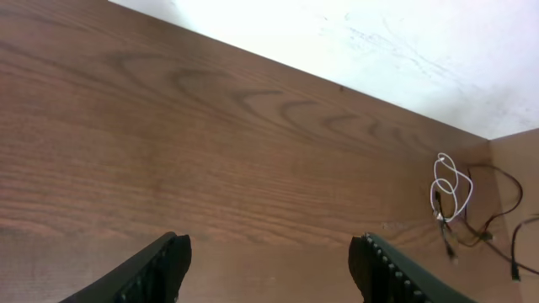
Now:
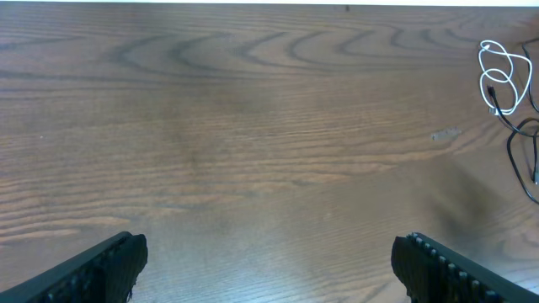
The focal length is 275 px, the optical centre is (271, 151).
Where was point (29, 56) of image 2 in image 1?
[19, 29]
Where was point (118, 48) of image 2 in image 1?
[119, 53]
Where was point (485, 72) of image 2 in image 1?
[436, 180]
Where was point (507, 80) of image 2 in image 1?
[451, 192]
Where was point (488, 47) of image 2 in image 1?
[442, 159]
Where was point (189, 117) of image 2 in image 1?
[166, 143]
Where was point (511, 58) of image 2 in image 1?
[458, 175]
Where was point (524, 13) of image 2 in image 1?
[472, 141]
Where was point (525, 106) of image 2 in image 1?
[460, 220]
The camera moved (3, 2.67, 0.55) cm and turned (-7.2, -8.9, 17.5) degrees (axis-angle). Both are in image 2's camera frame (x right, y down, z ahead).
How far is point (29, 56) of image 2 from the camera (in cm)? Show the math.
Match in image 1: (19, 29)
Lens distortion: small
Without the rotation = (19, 29) rotated by (7.2, 8.9, -17.5) degrees = (53, 75)
Disparity in x = 53 − 29 = 24 px
Pixels from centre = 53 − 271 = -218 px
Depth = (focal length × move right − pixels from centre × move ahead) / disparity = (275 × 3 − (-218) × 0.55) / 24 = (825 − (-119.9)) / 24 = 944.9 / 24 = 39.4 cm
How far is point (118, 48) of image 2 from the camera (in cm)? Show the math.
Match in image 1: (119, 53)
Lens distortion: small
Without the rotation = (119, 53) rotated by (7.2, 8.9, -17.5) degrees = (139, 65)
Disparity in x = 139 − 118 = 21 px
Pixels from centre = 139 − 271 = -132 px
Depth = (focal length × move right − pixels from centre × move ahead) / disparity = (275 × 3 − (-132) × 0.55) / 21 = (825 − (-72.6)) / 21 = 897.6 / 21 = 42.7 cm
